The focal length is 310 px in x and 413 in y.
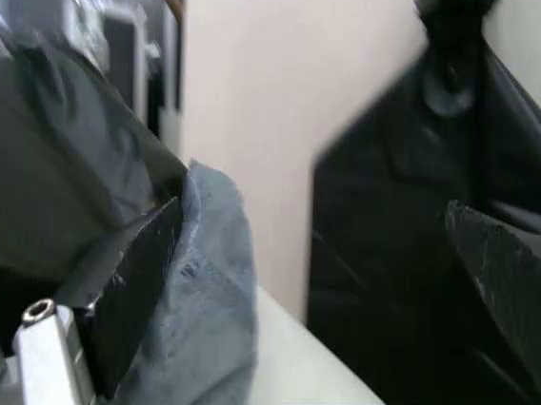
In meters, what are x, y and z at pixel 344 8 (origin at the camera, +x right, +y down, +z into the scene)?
(0.107, -0.211, 0.441)

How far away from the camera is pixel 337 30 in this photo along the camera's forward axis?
0.450m

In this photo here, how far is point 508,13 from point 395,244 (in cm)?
21.8

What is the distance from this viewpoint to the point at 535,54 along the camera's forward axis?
294mm

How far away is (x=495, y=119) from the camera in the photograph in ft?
0.965

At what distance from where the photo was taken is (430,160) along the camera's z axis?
1.160 feet

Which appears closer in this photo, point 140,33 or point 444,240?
point 444,240

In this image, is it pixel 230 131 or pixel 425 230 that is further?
pixel 230 131

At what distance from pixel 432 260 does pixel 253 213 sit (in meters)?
0.333

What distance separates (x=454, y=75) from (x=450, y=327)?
209 millimetres

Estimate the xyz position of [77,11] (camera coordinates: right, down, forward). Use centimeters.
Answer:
(-60.6, -45.0, 97.3)

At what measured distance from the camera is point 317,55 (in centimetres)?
47.7

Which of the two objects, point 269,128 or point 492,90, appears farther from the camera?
point 269,128

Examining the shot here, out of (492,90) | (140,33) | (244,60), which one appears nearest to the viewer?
(492,90)

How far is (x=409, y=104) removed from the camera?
1.178 feet

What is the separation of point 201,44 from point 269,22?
218 millimetres

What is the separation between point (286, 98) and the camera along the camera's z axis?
52.8cm

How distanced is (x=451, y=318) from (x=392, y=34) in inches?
10.64

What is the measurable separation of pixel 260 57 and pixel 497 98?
1.264 ft

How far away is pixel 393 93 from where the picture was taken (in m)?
0.364

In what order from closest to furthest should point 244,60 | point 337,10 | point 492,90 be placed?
point 492,90 < point 337,10 < point 244,60

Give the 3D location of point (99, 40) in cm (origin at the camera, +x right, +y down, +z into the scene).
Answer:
(-56.1, -39.9, 101.6)

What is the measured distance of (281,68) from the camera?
0.532 meters
